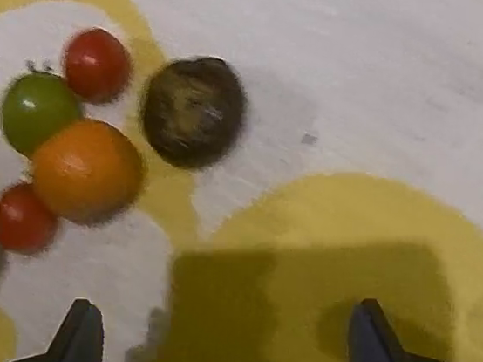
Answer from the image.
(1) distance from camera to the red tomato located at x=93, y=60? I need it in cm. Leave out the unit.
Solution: 20.2
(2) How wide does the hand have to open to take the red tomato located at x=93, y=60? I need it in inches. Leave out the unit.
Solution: 1.2
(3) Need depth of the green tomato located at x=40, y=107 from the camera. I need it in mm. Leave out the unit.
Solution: 195
